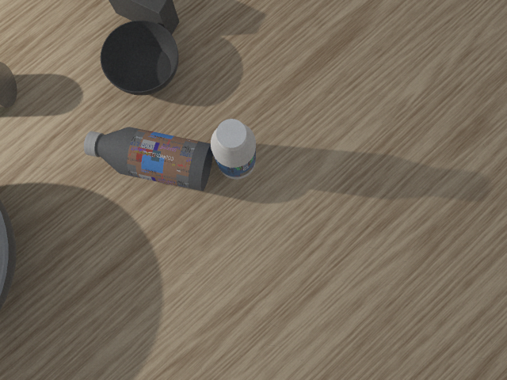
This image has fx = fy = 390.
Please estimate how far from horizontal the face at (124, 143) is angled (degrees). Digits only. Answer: 4
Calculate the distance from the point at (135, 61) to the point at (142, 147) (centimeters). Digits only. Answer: 14.6
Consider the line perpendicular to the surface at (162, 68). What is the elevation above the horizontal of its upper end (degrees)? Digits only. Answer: 90
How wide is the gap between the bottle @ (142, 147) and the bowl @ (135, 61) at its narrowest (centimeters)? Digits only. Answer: 4.3
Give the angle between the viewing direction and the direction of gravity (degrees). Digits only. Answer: 9
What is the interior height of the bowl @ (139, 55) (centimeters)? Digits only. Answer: 3.4
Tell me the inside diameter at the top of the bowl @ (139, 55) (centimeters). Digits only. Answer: 9.4
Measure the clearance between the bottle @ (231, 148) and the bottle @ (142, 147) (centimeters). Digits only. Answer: 0.5
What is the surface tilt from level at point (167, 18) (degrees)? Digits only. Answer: 90
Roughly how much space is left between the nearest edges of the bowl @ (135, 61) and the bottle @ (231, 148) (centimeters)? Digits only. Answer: 10.0
